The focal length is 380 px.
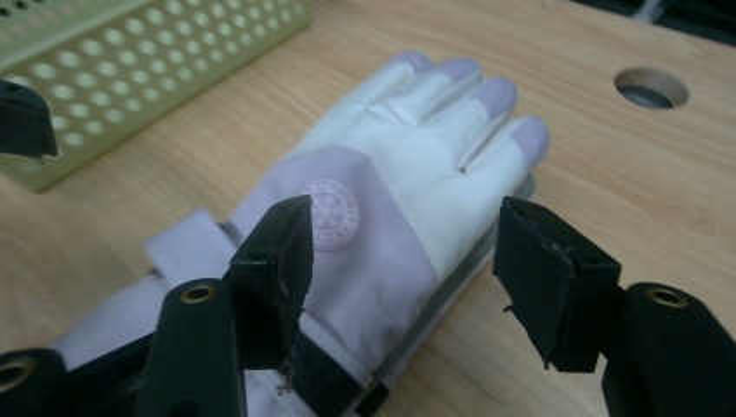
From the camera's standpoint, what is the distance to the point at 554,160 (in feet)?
0.811

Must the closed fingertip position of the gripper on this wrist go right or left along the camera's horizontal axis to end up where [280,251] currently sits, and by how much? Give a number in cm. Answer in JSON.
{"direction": "left", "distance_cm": 2.6}

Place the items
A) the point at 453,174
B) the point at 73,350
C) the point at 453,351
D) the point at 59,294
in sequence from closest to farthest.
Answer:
the point at 73,350
the point at 453,174
the point at 453,351
the point at 59,294

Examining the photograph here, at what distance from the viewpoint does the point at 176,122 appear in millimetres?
291

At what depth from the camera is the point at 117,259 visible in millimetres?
225

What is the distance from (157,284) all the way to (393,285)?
0.091 metres

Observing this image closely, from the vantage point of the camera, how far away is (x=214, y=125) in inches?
11.30

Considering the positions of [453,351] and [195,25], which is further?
[195,25]

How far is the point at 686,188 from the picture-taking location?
0.228m

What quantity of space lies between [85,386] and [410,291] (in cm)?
9.9

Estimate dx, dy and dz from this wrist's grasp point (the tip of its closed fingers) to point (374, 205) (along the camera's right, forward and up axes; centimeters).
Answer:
(-0.6, 3.9, 1.0)

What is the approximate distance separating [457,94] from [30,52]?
24.1 centimetres

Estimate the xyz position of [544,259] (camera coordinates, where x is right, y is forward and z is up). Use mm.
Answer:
(36, 76, -10)

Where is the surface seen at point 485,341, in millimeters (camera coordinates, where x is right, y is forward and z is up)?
(59, 186, -65)

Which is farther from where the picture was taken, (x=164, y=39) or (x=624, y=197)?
(x=164, y=39)

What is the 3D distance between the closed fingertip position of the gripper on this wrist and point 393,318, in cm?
3.7

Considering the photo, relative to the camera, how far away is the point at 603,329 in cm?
7.0

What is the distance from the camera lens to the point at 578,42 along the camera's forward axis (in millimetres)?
319

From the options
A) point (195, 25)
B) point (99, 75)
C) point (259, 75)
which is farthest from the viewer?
point (259, 75)

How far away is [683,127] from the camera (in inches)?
10.11

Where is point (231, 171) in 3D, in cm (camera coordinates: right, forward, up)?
(-9.3, 26.0, 2.6)

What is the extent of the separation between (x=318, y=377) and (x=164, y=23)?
0.259 meters

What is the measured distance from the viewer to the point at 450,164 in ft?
0.526

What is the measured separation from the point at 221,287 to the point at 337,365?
6.5 centimetres

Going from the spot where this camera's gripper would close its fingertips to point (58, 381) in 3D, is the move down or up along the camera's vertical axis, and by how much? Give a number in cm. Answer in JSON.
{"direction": "down", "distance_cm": 1.7}

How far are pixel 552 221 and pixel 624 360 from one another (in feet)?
0.099

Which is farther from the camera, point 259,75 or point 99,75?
point 259,75
